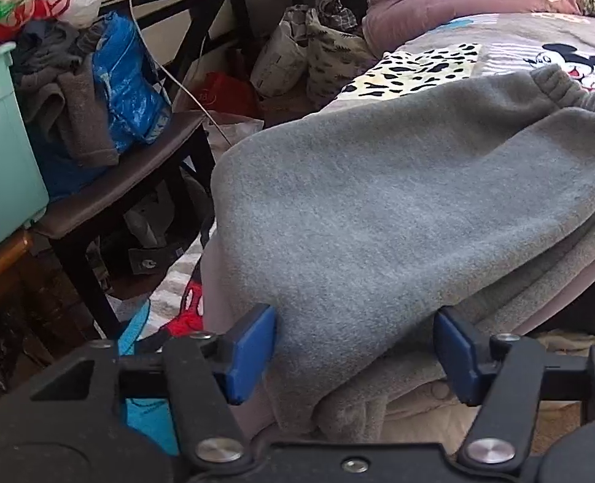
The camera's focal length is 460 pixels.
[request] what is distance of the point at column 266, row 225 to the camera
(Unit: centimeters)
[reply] around 21.4 cm
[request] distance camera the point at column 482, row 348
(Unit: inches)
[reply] around 3.9 in
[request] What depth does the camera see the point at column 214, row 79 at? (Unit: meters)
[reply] around 1.535 m
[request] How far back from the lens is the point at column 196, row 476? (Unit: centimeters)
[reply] around 5.8 cm
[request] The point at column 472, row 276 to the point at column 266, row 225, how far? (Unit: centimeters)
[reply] around 9.8 cm
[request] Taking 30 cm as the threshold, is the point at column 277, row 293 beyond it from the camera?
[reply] no
